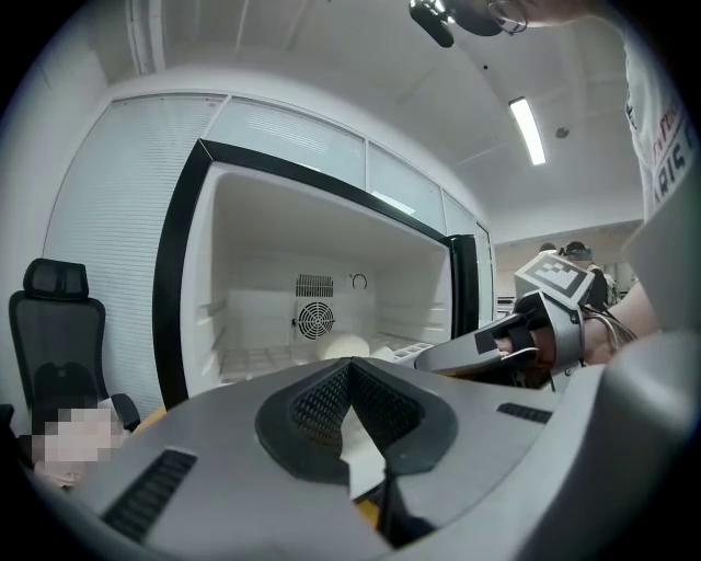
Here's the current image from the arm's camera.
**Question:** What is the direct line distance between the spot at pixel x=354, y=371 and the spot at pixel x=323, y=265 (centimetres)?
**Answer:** 28.8 cm.

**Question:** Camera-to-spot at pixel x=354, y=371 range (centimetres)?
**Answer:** 9.6 cm.

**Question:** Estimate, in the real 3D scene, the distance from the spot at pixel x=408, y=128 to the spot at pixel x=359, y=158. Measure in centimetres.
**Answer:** 116.2 cm.

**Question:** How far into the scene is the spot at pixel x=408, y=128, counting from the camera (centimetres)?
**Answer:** 151.8 cm.

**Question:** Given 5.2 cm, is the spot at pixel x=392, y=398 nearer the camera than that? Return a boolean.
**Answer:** False

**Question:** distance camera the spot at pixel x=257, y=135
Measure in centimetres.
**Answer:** 73.3 cm.

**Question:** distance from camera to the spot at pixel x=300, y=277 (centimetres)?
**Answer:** 33.3 cm.

